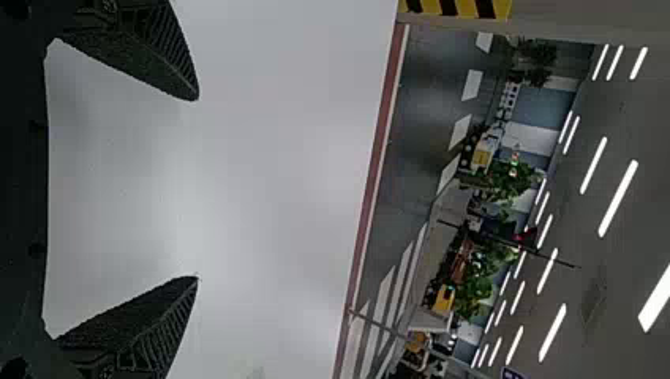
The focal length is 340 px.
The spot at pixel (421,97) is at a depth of 3.74 meters.
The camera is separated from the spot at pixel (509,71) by 11.06 meters.
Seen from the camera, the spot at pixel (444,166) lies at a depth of 6.53 meters.
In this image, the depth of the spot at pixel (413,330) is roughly 7.81 meters.
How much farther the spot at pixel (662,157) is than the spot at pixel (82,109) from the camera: 4.18 meters.
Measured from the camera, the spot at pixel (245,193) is 0.30 meters away.
